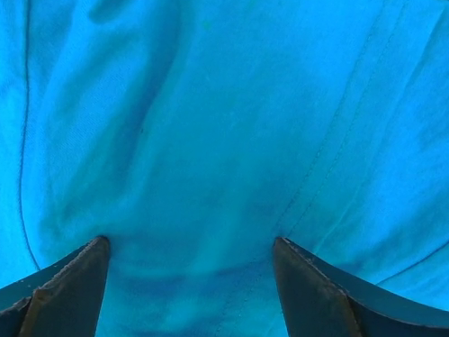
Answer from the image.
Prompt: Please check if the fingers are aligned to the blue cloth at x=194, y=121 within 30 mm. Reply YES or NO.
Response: NO

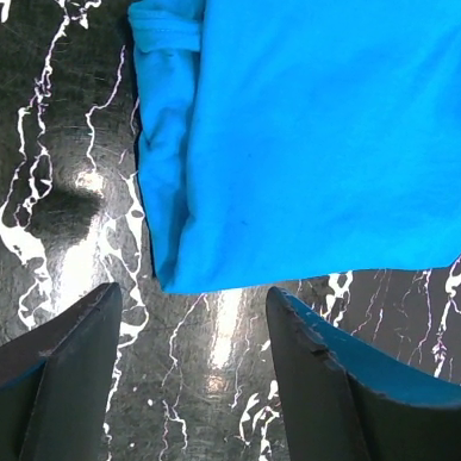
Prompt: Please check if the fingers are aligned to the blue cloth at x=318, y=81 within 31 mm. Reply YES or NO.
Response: NO

